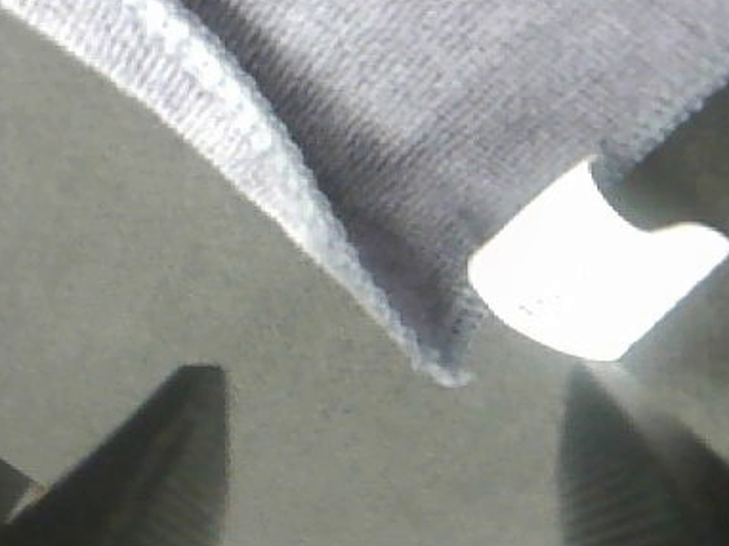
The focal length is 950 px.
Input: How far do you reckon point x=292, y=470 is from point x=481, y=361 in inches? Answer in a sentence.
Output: Measured in 3D, the distance from point x=292, y=470 to point x=481, y=361 is 2.2 in.
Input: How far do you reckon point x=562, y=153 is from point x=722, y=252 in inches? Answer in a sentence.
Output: Measured in 3D, the distance from point x=562, y=153 to point x=722, y=252 is 1.0 in.
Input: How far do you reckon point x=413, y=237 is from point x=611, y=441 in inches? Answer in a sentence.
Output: Measured in 3D, the distance from point x=413, y=237 to point x=611, y=441 is 2.1 in.
